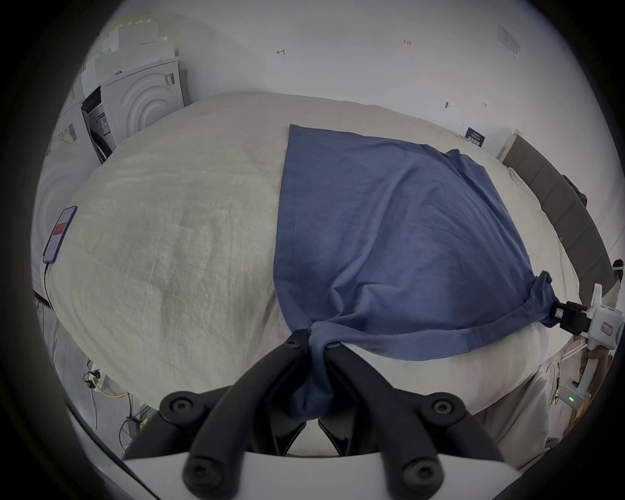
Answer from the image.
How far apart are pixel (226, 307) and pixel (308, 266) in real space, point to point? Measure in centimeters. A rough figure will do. 9 centimeters.
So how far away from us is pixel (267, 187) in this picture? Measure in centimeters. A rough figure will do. 25 centimeters.
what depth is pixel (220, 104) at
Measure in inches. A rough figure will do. 21 inches.
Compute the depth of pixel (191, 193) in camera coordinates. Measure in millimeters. 229 millimeters.
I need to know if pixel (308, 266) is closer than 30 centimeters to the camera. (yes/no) Yes.
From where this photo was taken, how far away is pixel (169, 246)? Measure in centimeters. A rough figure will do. 18 centimeters.
